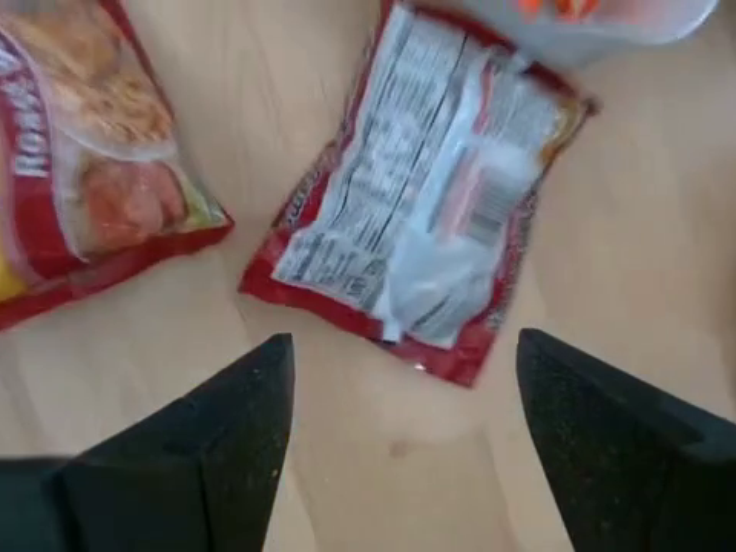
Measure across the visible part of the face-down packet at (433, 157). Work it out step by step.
Real size ≈ 15.1 cm
Opposite edges: (357, 334), (489, 30)
Apparent size = √((489 - 357)² + (334 - 30)²) = 331 px
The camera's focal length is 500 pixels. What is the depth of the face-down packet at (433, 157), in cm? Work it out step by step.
Distance from the camera = focal length · real size / apparent size = 500 · 15.1 / 331 = 22.8 cm
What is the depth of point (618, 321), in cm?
27.0
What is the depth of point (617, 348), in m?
0.274
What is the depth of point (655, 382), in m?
0.275
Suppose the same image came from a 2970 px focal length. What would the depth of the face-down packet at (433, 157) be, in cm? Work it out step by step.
Distance from the camera = focal length · real size / apparent size = 2970 · 15.1 / 331 = 135.5 cm
